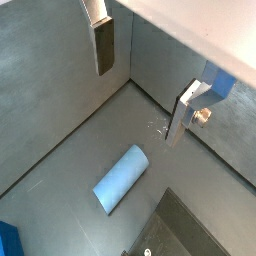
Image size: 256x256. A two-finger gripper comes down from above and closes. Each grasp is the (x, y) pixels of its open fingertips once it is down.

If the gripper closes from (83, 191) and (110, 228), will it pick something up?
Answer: No

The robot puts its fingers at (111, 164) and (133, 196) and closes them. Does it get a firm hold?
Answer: Yes

